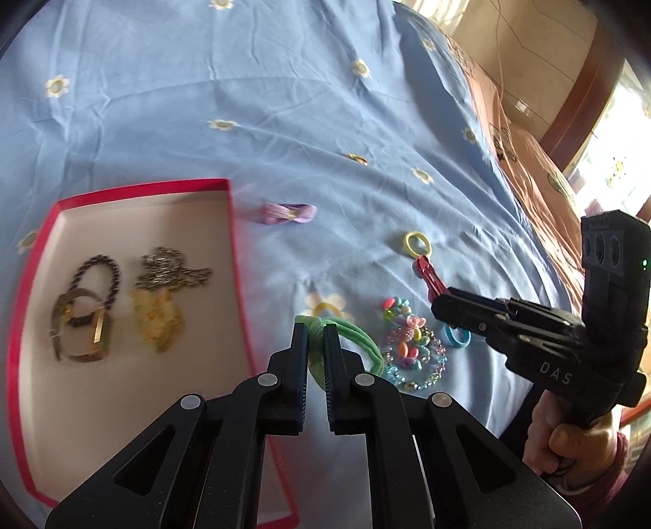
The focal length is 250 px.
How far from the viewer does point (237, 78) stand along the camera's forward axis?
1.072ft

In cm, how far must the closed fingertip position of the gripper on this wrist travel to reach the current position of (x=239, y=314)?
7.4

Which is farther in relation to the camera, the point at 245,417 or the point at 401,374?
the point at 401,374

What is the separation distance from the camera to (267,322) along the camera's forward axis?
18.2 cm

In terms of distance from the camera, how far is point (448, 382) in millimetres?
178

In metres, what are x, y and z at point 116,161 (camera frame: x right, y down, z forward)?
(-0.246, -0.133, 0.219)

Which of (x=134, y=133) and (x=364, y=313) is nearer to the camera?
(x=364, y=313)

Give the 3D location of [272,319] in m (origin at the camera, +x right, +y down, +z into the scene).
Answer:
(-0.031, 0.039, 0.185)

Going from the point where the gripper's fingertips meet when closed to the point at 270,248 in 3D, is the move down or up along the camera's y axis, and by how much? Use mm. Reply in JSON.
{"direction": "up", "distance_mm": 52}

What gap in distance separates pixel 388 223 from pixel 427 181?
0.181 m

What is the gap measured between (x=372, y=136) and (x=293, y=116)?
0.158m

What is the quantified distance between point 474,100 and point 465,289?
0.682m

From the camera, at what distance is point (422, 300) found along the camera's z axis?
0.755 ft

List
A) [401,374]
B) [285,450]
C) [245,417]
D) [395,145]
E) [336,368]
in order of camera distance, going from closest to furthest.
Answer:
[245,417], [336,368], [285,450], [401,374], [395,145]

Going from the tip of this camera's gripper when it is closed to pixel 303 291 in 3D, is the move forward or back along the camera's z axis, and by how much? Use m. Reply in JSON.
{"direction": "forward", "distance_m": 0.077}

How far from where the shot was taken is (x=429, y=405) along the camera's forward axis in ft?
0.212

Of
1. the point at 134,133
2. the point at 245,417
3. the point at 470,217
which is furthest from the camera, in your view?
the point at 470,217

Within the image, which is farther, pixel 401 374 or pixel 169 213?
pixel 169 213

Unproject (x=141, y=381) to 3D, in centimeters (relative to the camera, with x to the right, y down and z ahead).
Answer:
(-11.9, 7.8, 12.9)

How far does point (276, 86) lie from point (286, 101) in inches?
1.46

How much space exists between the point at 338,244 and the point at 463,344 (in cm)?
15.9

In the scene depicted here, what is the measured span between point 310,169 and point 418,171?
0.723 ft

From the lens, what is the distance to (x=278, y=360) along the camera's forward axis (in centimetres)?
9.4

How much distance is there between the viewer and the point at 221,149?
0.274 metres

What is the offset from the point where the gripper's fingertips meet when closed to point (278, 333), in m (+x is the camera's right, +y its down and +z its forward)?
(-0.025, 0.014, 0.049)

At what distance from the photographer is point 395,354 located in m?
0.186

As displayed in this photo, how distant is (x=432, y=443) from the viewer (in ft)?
0.179
